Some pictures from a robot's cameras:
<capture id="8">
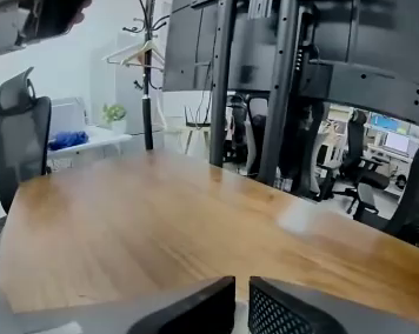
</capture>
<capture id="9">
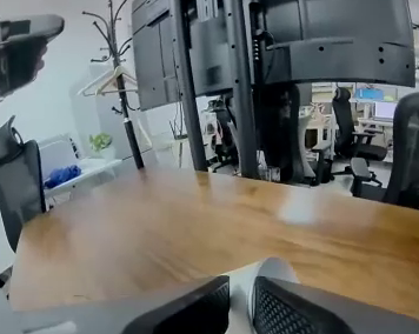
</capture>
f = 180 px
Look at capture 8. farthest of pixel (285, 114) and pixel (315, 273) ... pixel (285, 114)
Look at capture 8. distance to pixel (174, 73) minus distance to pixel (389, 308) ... 71.4 cm
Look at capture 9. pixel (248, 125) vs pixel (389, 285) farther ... pixel (248, 125)
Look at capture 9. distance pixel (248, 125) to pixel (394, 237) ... 40.0 cm
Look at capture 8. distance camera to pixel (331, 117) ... 212.1 cm
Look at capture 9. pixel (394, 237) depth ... 15.2 cm
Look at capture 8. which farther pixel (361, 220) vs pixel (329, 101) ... pixel (361, 220)
